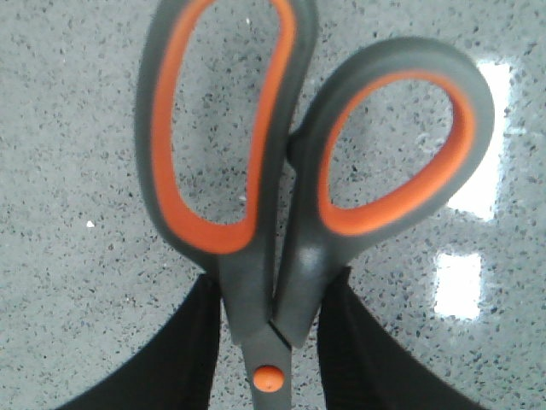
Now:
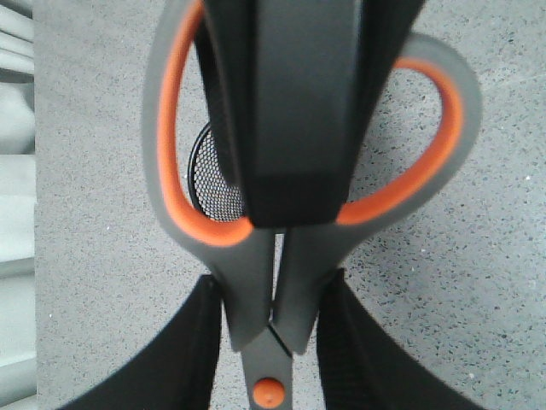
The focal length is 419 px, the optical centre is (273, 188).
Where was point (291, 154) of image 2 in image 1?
moved
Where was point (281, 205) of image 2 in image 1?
moved
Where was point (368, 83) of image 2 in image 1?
moved
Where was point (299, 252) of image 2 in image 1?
moved
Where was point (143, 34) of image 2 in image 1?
out of view
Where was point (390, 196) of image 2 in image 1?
moved
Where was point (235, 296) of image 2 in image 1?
moved
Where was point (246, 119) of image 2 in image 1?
moved
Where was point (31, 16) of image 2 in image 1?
out of view
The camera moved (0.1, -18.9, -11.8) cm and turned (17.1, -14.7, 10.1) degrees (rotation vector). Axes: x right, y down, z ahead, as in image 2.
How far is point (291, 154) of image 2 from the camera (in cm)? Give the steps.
Same point in image 1: it moved, so can't triangulate
Depth ≈ 6.9 cm
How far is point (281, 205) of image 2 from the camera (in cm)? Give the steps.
Same point in image 1: it moved, so can't triangulate
Depth ≈ 7.7 cm
